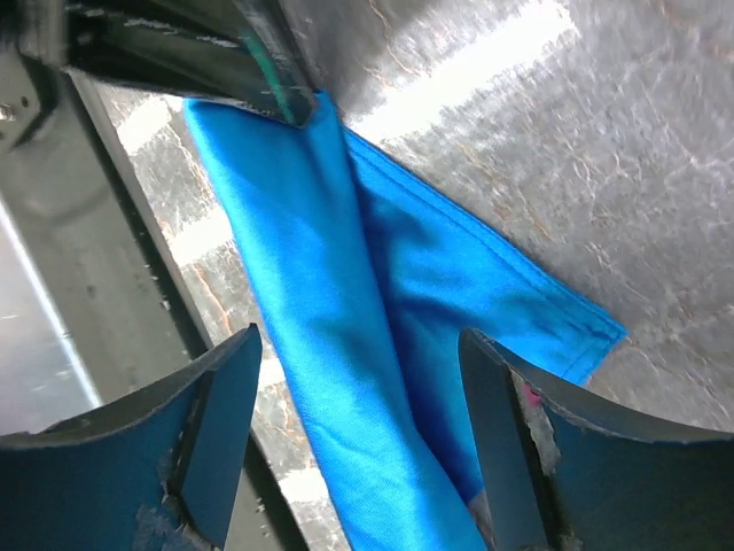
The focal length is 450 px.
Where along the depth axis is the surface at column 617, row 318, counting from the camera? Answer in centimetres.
14.9 centimetres
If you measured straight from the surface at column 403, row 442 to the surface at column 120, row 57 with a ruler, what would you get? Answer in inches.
6.3 inches
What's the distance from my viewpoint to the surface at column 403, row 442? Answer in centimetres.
16.9 centimetres
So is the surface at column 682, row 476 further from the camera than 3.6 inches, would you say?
No
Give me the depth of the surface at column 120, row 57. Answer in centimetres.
13.7 centimetres
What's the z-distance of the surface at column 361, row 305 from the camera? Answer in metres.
0.171 metres
